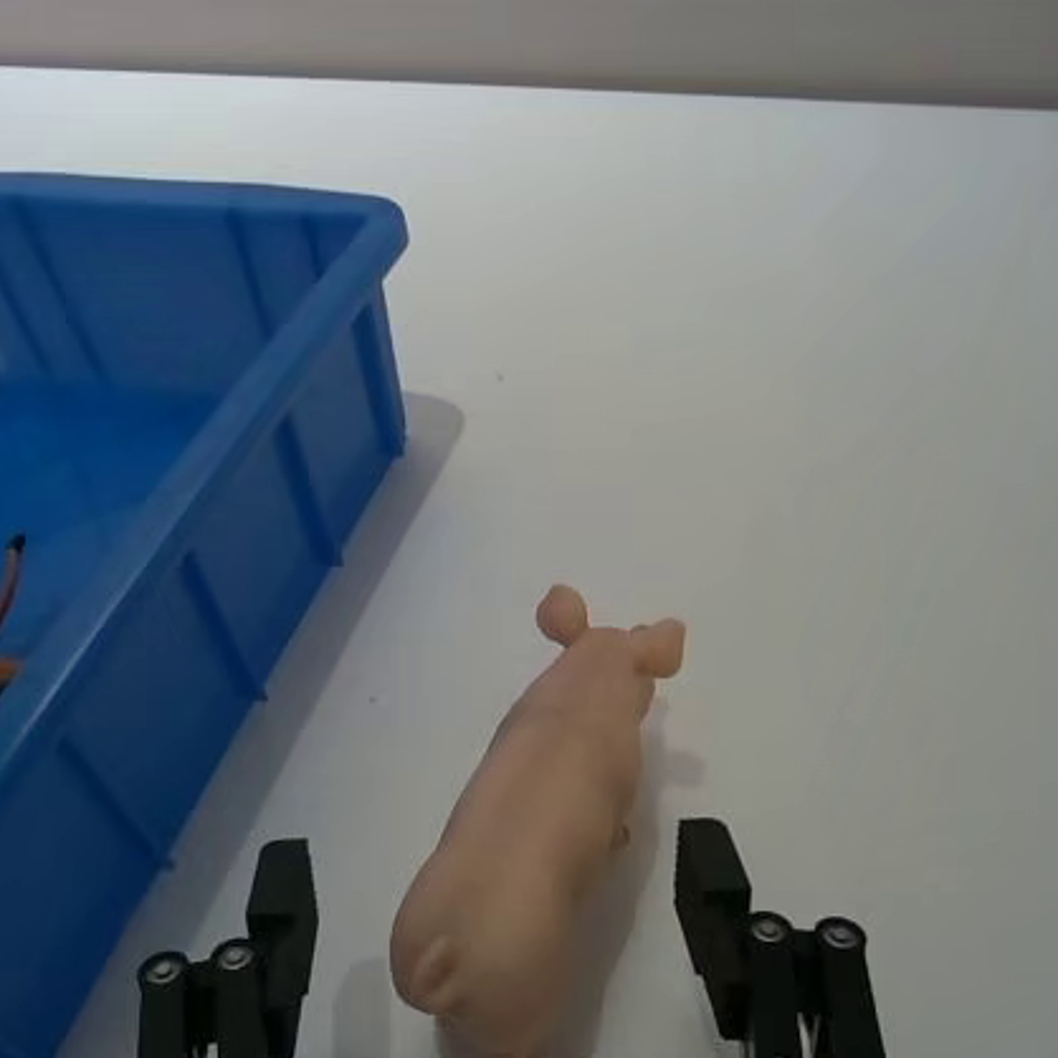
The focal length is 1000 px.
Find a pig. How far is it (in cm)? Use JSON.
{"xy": [484, 925], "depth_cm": 15.6}
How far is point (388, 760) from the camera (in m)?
0.24
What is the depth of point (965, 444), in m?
0.28
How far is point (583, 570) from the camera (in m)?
0.27
